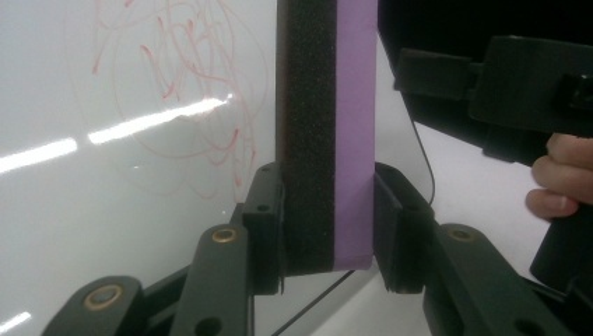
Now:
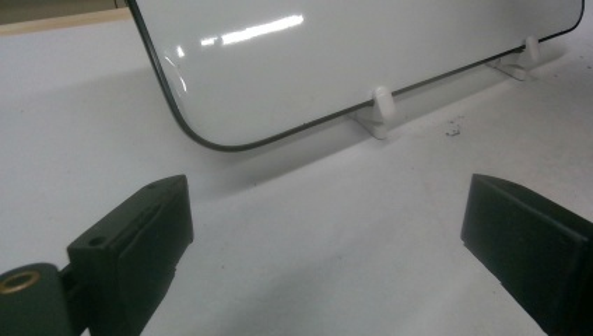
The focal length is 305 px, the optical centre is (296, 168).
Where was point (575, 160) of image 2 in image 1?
out of view
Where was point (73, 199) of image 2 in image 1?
out of view
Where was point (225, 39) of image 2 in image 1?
out of view
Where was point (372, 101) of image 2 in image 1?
out of view
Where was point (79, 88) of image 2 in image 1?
out of view
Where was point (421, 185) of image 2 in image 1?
out of view
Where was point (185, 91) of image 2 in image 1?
out of view
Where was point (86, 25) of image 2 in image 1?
out of view
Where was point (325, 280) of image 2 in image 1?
out of view
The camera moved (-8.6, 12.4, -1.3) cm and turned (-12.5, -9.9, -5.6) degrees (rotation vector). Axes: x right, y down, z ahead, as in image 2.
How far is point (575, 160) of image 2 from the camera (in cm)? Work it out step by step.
Match in image 1: out of view, so can't triangulate
Estimated depth: about 20.8 cm
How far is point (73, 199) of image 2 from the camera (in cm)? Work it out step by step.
Match in image 1: out of view, so can't triangulate
Estimated depth: about 17.1 cm
